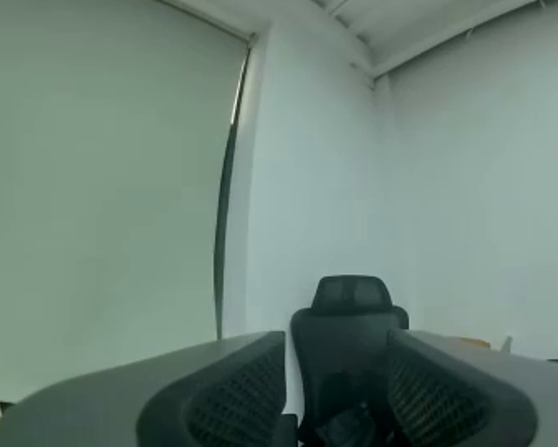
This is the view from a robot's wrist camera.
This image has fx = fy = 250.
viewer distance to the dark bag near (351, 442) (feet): 2.4
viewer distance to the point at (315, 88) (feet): 5.1
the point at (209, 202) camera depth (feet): 4.5
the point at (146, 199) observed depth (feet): 3.9
